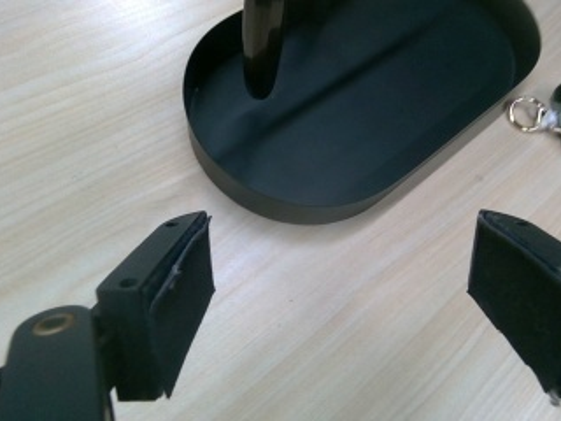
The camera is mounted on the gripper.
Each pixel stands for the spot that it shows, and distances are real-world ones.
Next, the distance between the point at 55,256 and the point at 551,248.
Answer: about 22.1 cm
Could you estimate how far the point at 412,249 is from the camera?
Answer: about 23.2 cm
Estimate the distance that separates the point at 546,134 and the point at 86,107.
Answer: about 33.2 cm
